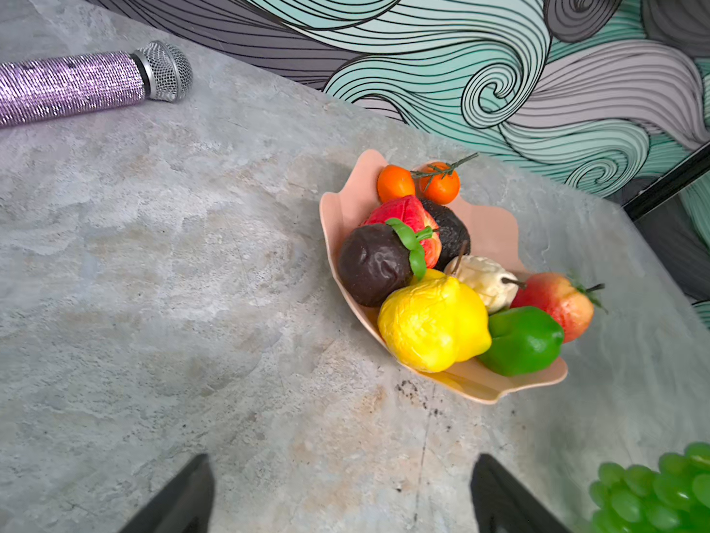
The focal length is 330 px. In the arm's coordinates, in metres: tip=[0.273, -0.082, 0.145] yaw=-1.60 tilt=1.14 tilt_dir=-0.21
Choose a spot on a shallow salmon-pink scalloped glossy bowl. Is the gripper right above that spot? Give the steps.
Shallow salmon-pink scalloped glossy bowl: at (495, 234)
Going straight down, the gripper lands at: (255, 509)
Gap right in the image ≈ 0.227 m
Gap up in the image ≈ 0.246 m
Image right, in the arm's axes = (cos(yaw), sin(yaw)) = (cos(-1.60), sin(-1.60)) = (-0.029, -1.000)
Image up, in the arm's axes = (-sin(yaw), cos(yaw)) = (1.000, -0.029)
Move = gap right · image right + gap up · image up = 0.227 · (-0.029, -1.000) + 0.246 · (1.000, -0.029) = (0.239, -0.234) m
Goal = tip + move = (0.273, -0.082) + (0.239, -0.234) = (0.512, -0.316) m
Distance to move = √(0.239² + (-0.234)²) = 0.334 m
Lined up (within 0.02 m)? 0.334 ≥ 0.02, so no
